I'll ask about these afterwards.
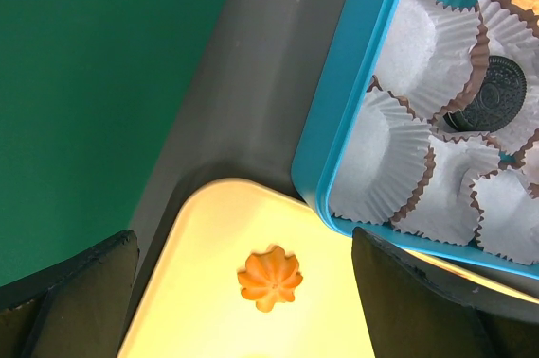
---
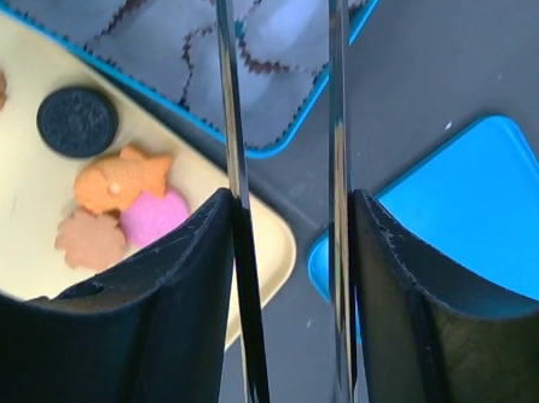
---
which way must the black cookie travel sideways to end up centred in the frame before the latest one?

left

